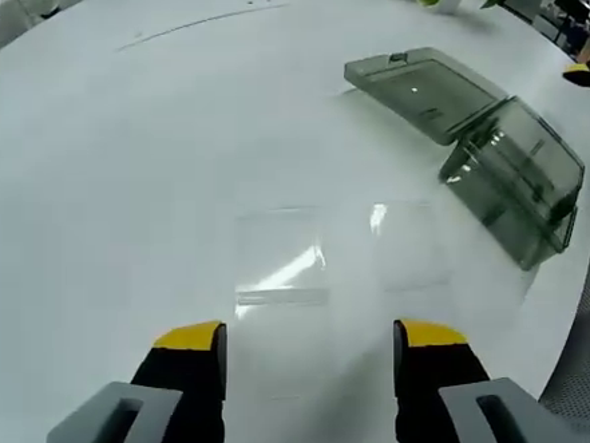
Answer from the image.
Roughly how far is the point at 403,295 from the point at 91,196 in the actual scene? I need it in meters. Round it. 0.22 meters
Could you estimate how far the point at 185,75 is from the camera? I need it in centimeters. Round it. 24 centimeters
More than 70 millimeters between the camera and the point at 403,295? Yes
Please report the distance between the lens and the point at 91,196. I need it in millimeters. 168 millimeters
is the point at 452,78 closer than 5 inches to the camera No
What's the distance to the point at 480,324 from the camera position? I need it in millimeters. 145 millimeters
